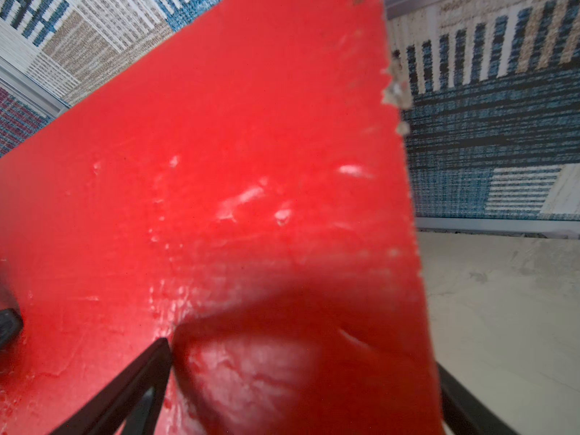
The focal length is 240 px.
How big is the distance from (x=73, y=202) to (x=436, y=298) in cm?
47.8

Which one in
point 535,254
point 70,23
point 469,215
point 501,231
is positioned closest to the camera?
point 70,23

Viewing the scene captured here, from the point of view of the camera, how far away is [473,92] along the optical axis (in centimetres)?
28.6

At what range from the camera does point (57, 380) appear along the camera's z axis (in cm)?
13.8

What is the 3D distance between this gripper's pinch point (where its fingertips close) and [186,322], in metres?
0.044

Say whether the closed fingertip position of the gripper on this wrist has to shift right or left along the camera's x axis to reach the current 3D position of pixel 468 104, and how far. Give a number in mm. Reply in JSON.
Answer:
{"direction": "right", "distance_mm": 217}

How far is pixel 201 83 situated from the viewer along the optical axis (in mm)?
94

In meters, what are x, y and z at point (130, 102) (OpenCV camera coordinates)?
(-0.083, -0.055, 0.123)

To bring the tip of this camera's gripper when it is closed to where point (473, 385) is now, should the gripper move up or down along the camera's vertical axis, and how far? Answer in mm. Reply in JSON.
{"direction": "down", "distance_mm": 166}

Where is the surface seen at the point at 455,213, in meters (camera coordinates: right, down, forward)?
(0.311, -0.007, 0.470)

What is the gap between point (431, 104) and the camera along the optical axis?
0.313 m

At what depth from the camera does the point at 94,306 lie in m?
0.134

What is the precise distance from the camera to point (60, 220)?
156mm

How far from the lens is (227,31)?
0.087m

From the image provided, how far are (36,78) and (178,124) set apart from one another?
638 millimetres

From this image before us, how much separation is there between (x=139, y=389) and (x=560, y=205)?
1.827ft

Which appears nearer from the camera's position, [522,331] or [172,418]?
[172,418]

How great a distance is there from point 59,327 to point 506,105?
45.3 centimetres

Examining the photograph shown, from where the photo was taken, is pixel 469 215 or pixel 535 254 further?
pixel 469 215

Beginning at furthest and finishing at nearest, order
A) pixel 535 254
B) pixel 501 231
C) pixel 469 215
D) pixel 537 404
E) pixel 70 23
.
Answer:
pixel 469 215 → pixel 501 231 → pixel 535 254 → pixel 70 23 → pixel 537 404

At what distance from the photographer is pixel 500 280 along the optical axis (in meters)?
0.386

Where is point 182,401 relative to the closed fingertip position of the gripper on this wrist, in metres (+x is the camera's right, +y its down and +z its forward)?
(-0.041, 0.019, 0.003)

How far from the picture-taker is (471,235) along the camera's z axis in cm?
43.2

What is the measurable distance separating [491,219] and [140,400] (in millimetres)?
546

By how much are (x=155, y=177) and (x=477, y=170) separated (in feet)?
1.437

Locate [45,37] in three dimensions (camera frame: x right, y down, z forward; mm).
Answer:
(-390, -267, 374)
